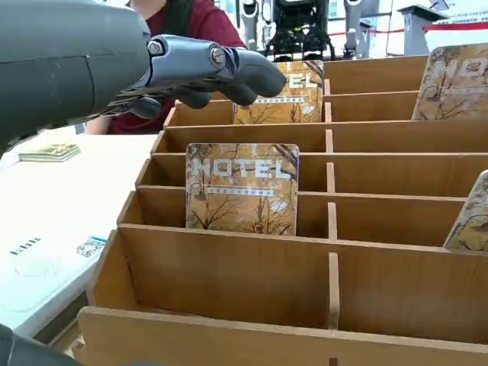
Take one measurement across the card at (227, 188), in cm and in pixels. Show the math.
Real size ≈ 5.3 cm
Edge pixels: (186, 187), (297, 190)
Size in pixels = √((297 - 186)² + (190 - 187)²) = 111 px
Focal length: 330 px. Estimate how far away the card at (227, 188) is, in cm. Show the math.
Distance = focal length × real size / size in pixels = 330 × 5.3 / 111 = 15.8 cm
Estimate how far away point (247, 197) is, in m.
0.15
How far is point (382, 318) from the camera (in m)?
0.13
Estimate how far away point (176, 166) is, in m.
0.19
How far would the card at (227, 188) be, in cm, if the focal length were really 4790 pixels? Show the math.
Distance = focal length × real size / size in pixels = 4790 × 5.3 / 111 = 228.7 cm
